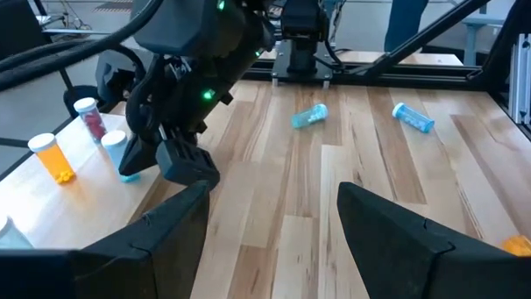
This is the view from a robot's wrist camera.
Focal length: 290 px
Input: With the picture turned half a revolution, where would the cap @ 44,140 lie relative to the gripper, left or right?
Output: right
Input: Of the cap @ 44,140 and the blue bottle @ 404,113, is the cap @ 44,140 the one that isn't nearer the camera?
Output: no
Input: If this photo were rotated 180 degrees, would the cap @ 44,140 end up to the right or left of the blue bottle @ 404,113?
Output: right
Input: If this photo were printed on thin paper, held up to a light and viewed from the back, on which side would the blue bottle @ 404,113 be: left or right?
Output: left
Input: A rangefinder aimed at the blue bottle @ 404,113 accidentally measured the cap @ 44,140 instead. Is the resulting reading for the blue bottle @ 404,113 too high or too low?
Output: too low
